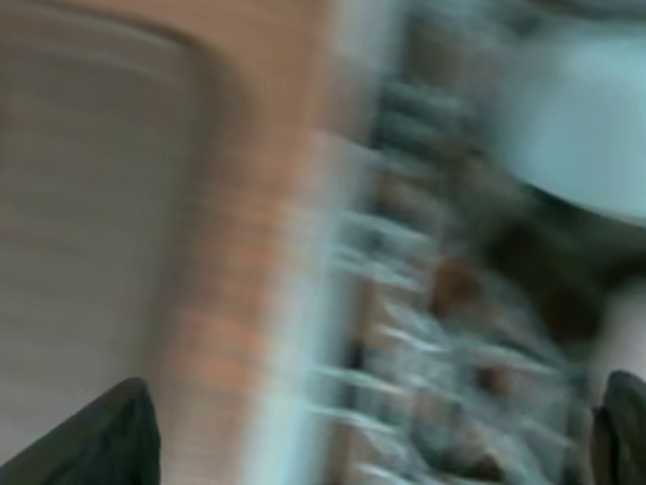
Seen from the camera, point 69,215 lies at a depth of 31.1 centimeters.
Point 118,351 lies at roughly 29.9 centimeters from the camera.
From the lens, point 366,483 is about 28.4 centimeters away.
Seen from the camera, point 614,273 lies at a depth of 29.6 centimeters.
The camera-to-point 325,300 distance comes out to 30.3 centimeters.
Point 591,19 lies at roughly 32.1 centimeters from the camera.
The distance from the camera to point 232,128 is 32.2 centimeters.
